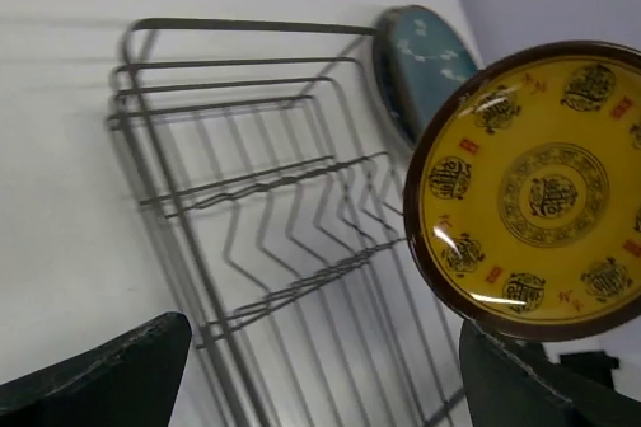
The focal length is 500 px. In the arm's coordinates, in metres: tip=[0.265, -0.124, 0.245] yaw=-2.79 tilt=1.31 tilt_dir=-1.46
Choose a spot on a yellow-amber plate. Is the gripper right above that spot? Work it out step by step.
Yellow-amber plate: at (551, 229)
Going straight down, the gripper lands at: (85, 387)
Offset right in the image: about 0.147 m
Offset up in the image: about 0.075 m
Image right, in the arm's axes = (cos(yaw), sin(yaw)) = (cos(-2.79), sin(-2.79)) = (-0.939, -0.344)
Image up, in the arm's axes = (-sin(yaw), cos(yaw)) = (0.344, -0.939)
Move = offset right * image right + offset up * image up = 0.147 * (-0.939, -0.344) + 0.075 * (0.344, -0.939) = (-0.112, -0.121) m
Goal = tip + move = (0.265, -0.124) + (-0.112, -0.121) = (0.153, -0.245) m
Length of the move = sqrt((-0.112)^2 + (-0.121)^2) = 0.165 m
Lined up (within 0.02 m)? 0.165 >= 0.02, so no
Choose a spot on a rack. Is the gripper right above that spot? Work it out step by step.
Rack: at (266, 179)
Going straight down, the gripper lands at: (85, 387)
Offset right in the image: about 0.120 m
Offset up in the image: about 0.194 m
Image right, in the arm's axes = (cos(yaw), sin(yaw)) = (cos(-2.79), sin(-2.79)) = (-0.939, -0.344)
Image up, in the arm's axes = (-sin(yaw), cos(yaw)) = (0.344, -0.939)
Move = offset right * image right + offset up * image up = 0.120 * (-0.939, -0.344) + 0.194 * (0.344, -0.939) = (-0.046, -0.223) m
Goal = tip + move = (0.265, -0.124) + (-0.046, -0.223) = (0.219, -0.347) m
Length of the move = sqrt((-0.046)^2 + (-0.223)^2) = 0.228 m
Lined up (within 0.02 m)? 0.228 >= 0.02, so no
